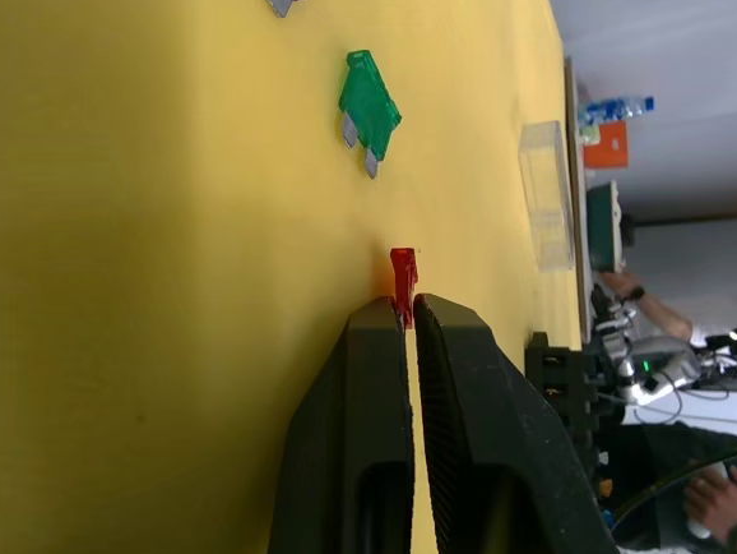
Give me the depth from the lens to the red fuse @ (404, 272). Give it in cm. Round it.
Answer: Close to 11 cm.
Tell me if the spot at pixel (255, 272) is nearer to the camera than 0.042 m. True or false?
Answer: false
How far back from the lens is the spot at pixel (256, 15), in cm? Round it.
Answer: 8 cm or so.
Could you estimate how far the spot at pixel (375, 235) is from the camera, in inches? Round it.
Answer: Approximately 4 in.
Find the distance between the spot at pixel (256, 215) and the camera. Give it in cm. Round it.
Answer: 7 cm.
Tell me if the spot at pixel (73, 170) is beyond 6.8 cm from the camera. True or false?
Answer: false
